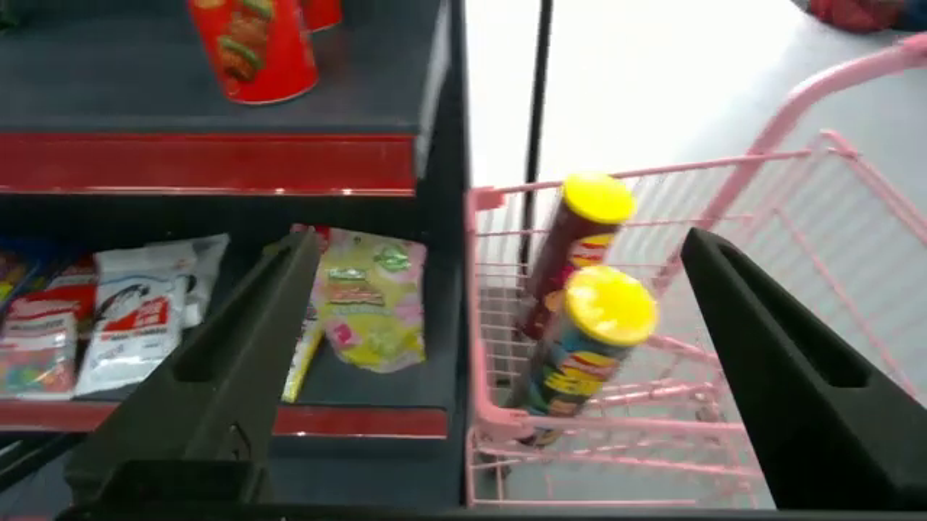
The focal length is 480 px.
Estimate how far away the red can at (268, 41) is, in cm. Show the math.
True span ≈ 6.2 cm
Endpoints: (211, 58), (304, 31)
Span in the image = sqrt((304 - 211)^2 + (58 - 31)^2) = 97 px
Depth = focal length * true span / span in the image = 480 * 6.2 / 97 = 30.7 cm
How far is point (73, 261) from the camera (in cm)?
80.5
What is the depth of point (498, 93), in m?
2.052
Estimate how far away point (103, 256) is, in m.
0.731
